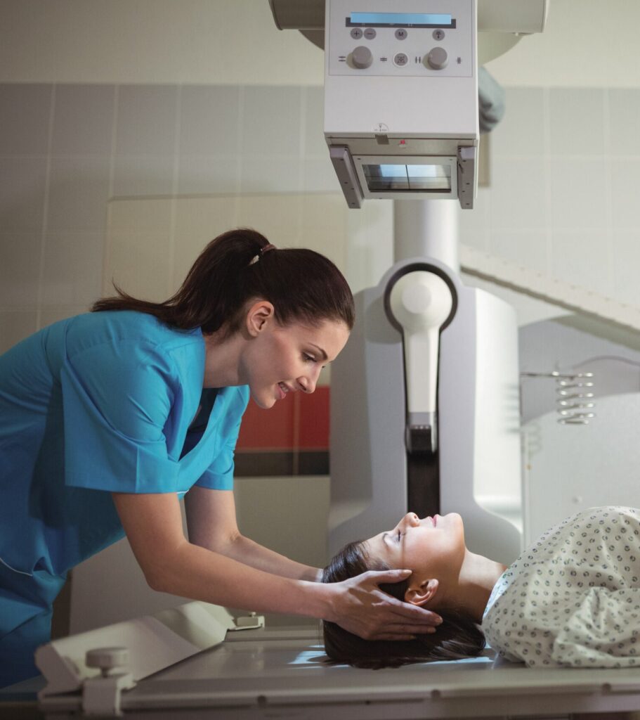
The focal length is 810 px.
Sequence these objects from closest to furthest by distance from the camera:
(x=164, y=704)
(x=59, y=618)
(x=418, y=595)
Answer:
1. (x=164, y=704)
2. (x=418, y=595)
3. (x=59, y=618)

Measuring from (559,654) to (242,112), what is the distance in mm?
2196

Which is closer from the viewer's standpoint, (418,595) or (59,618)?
(418,595)

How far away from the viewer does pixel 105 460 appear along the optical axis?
1.16 meters

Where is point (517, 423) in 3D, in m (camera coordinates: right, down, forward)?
(0.48, 0.15, 1.96)

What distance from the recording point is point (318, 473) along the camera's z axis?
255 centimetres

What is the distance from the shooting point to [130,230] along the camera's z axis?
271cm

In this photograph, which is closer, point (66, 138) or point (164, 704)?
point (164, 704)

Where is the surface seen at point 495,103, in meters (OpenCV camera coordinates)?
(0.46, -0.67, 2.12)

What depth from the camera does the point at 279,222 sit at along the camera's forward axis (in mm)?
2699

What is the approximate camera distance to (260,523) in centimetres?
246

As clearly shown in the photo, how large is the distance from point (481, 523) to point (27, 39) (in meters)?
2.32

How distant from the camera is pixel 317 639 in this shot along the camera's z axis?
161 centimetres

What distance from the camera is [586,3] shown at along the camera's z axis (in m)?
2.82

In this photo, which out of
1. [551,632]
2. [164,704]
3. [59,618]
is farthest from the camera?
[59,618]

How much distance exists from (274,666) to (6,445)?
537 mm

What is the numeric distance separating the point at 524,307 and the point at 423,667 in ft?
5.45

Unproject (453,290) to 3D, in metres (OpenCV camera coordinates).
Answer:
(0.30, -0.15, 1.81)

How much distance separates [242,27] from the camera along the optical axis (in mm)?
2846

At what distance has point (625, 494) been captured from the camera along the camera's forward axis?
8.23 ft

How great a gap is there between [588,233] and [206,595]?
6.57 ft

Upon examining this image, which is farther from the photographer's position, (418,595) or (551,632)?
(418,595)

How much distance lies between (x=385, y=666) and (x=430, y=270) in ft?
2.92
